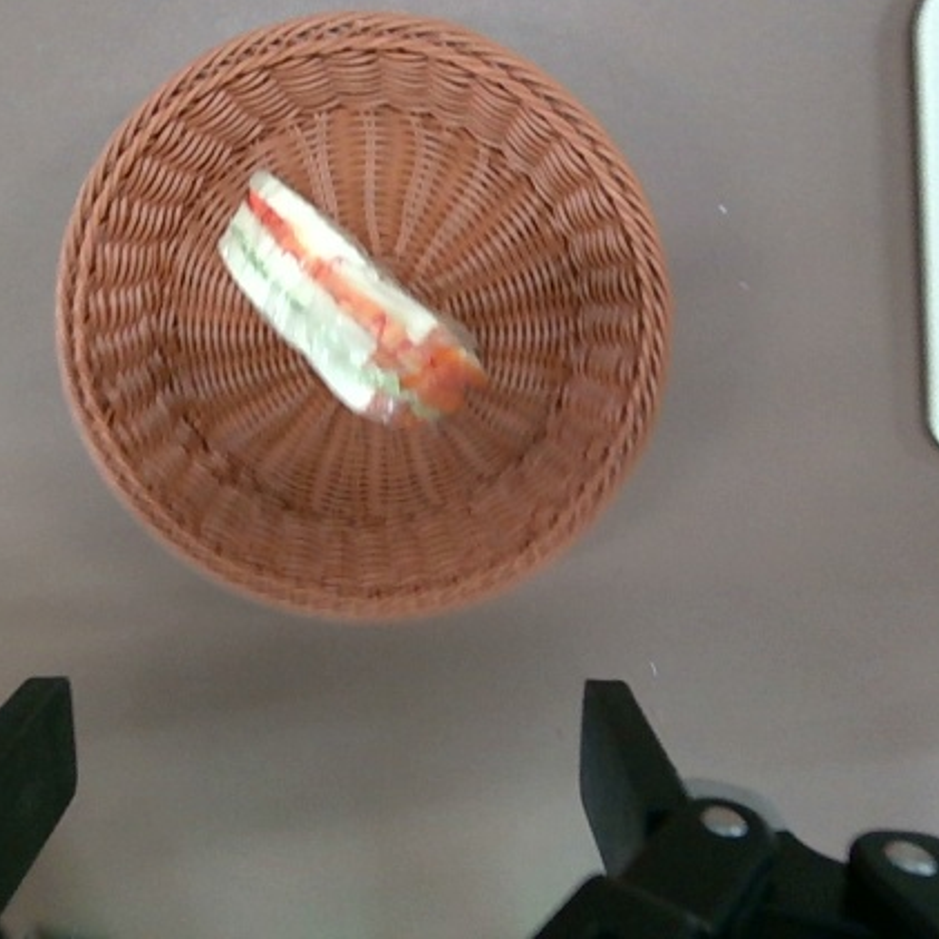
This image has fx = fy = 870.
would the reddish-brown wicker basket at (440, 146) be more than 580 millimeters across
No

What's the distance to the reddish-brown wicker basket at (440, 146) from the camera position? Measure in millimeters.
Around 427 millimeters

